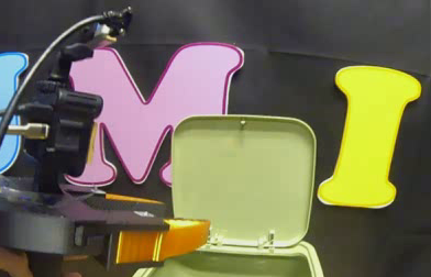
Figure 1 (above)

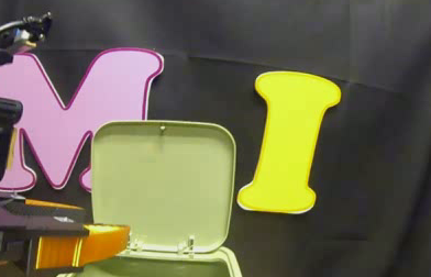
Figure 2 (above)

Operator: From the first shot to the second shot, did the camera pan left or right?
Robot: Right
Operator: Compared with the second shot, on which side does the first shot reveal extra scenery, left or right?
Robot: Left
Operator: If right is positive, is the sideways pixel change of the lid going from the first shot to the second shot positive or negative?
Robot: Negative
